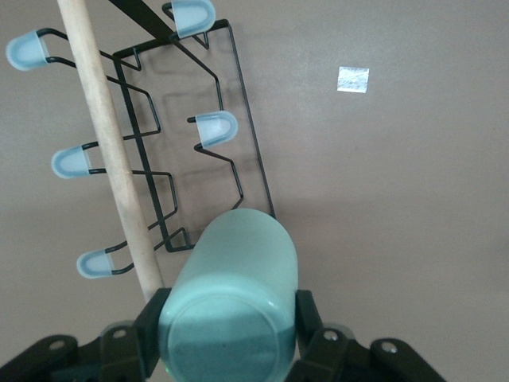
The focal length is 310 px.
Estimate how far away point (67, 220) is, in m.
0.378
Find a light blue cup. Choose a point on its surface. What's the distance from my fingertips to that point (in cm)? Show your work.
Where the fingertips would meet: pixel (236, 304), depth: about 16.4 cm
Light blue cup: pixel (227, 318), depth: about 11.9 cm
Forward = object depth - fingertip depth = 11.9 - 16.4 = -4.5 cm
Right of the fingertips: about -0.1 cm
Down from the fingertips: about -1.1 cm
Distance = sqrt(forward^2 + right^2 + down^2) = sqrt((-4.5)^2 + (-0.1)^2 + (-1.1)^2) = 4.6 cm
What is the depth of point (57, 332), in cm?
40.6
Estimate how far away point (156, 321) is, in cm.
12.7
